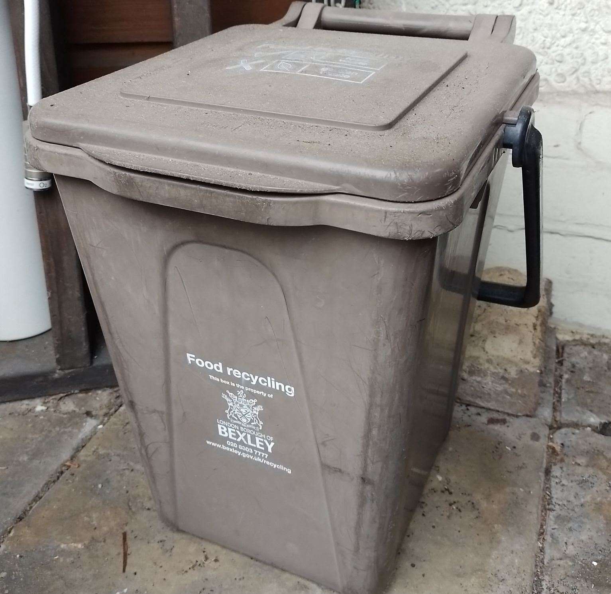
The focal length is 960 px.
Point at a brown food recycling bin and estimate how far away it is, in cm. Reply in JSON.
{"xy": [297, 262], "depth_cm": 67.0}
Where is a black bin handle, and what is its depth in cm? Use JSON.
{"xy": [532, 202], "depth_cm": 75.5}
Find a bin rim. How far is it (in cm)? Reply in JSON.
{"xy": [271, 202], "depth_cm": 62.8}
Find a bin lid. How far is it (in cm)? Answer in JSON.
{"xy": [297, 112], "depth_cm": 67.0}
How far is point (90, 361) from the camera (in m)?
1.12
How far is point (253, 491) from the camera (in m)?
0.83
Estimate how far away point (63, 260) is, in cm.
105.4
